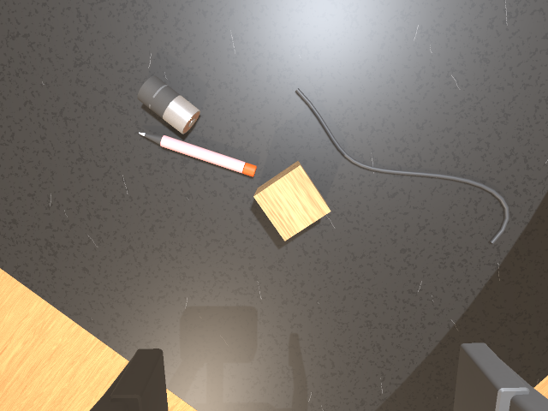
Tell me the sideways distance I'd have to cover to line up with the marker at [203, 154]. I need it in cm. Spell it out.

nine centimetres left

The distance from the gripper fingertips to the battery at [168, 104] is what (cm)? Spell it out.

thirty-six centimetres

How far away does the cube at [291, 201] sit from the point where this was shot (cm)? Spell it out.

thirty-nine centimetres

Where is the surface at [128, 295] left-right relative to the gripper fingers, and how far (cm)? Spell it out.

twenty centimetres left

To aim at the surface at [439, 119], where should the TCP go, across and up or down (cm)? Spell it out.

eighteen centimetres right, then seven centimetres up

Please find the distance between the surface at [251, 306] and the gripper's fingertips. I need it in cm. Spell it out.

thirty-eight centimetres

